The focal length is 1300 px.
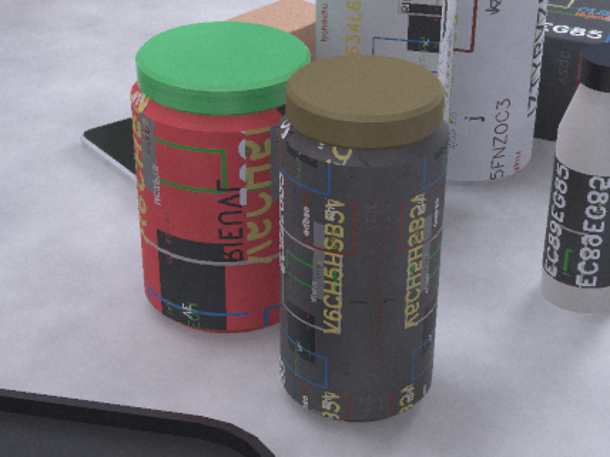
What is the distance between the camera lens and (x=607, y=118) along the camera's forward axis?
0.614 m

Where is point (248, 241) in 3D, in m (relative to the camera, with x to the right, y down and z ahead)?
(-0.026, 0.006, 0.615)

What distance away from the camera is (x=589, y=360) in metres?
0.627

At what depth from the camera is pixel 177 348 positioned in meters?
0.636

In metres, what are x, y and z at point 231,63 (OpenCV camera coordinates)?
(-0.033, -0.076, 0.601)

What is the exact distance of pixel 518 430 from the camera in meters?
0.581

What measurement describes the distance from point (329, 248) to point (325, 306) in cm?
2.9

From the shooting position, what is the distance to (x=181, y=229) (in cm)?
61.5

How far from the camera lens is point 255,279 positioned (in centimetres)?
62.7

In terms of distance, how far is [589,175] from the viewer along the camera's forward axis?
62.5 centimetres

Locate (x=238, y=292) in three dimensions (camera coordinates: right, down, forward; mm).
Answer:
(-32, 31, 628)

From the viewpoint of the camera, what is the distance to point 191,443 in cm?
56.9

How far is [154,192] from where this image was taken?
2.022 ft
